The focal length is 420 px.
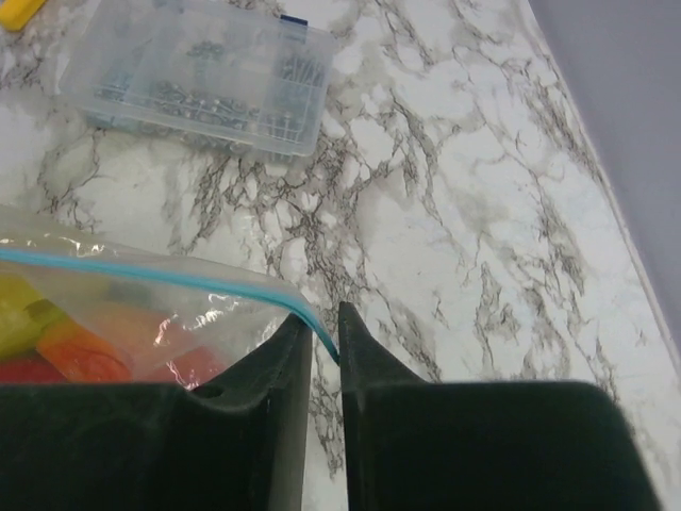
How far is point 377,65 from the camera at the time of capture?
17.44 inches

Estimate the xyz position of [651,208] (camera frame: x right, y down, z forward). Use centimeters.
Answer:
(30.6, -4.9, 40.9)

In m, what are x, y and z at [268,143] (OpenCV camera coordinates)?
(-0.060, -0.092, 0.337)

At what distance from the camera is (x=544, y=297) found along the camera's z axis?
0.380 m

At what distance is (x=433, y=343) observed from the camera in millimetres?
344

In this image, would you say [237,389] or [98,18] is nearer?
[237,389]

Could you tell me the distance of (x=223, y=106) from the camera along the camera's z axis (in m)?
0.356

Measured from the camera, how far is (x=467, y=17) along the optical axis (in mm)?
501

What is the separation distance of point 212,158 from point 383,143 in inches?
6.36

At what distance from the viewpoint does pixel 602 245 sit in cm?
41.6

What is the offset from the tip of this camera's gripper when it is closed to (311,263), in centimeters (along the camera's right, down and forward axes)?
(-2.1, -1.5, 19.9)

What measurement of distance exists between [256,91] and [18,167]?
0.660 feet

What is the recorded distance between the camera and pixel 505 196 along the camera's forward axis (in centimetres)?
41.3

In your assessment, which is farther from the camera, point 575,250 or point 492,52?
point 492,52

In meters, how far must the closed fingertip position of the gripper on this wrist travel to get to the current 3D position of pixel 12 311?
0.152

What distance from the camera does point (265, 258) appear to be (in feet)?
1.122

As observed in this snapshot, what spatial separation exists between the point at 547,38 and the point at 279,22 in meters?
0.345

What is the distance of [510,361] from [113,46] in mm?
426

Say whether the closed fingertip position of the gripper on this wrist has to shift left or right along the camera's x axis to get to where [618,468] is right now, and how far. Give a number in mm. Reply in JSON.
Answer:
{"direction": "right", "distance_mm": 26}

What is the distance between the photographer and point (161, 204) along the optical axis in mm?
341

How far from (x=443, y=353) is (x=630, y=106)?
1.070 feet

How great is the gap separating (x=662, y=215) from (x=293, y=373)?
0.449 meters

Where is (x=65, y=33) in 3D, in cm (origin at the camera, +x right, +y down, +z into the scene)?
(-25.8, -20.8, 38.3)

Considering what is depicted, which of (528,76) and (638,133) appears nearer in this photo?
(638,133)

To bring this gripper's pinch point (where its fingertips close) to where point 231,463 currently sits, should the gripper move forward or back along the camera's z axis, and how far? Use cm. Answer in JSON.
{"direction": "back", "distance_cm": 9.5}

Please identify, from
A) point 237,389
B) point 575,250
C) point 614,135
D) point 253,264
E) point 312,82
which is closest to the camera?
point 237,389

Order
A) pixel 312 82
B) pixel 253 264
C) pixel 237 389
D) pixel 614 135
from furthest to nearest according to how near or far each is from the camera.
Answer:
pixel 614 135 > pixel 312 82 > pixel 253 264 > pixel 237 389
